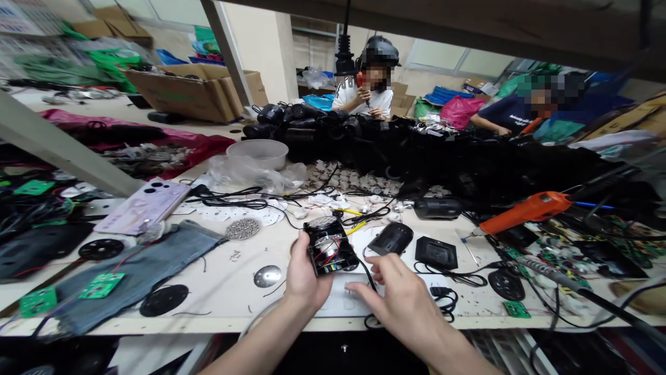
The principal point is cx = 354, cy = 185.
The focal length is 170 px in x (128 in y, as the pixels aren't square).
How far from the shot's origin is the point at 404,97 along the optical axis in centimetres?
256.7

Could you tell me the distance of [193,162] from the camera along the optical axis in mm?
515

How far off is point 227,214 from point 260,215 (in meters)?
0.079

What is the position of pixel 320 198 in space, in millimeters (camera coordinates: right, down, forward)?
(-93, 47, 451)

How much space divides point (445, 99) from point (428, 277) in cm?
291.4

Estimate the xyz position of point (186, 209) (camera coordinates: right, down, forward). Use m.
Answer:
(-0.407, 0.077, 0.401)

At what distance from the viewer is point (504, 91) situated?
6.789 feet

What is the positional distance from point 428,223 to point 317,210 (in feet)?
1.079

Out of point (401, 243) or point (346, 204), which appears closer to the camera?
point (401, 243)

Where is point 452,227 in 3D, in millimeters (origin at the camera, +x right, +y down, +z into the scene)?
(288, 160, 482)

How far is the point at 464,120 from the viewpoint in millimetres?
2161

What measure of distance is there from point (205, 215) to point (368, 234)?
39.7 centimetres

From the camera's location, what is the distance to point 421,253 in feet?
1.236

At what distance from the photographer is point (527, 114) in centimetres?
147.6

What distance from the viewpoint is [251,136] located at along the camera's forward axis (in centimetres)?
65.4

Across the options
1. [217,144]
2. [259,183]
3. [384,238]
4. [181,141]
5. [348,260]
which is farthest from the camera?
[181,141]

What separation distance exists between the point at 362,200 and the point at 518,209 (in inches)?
13.43

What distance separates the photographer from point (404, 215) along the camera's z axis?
1.623 ft

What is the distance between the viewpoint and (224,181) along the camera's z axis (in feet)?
1.437

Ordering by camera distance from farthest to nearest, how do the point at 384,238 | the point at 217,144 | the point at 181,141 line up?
the point at 181,141, the point at 217,144, the point at 384,238

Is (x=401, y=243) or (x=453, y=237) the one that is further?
(x=453, y=237)

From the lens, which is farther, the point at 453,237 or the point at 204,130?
the point at 204,130

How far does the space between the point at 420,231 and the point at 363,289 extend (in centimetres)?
29.0
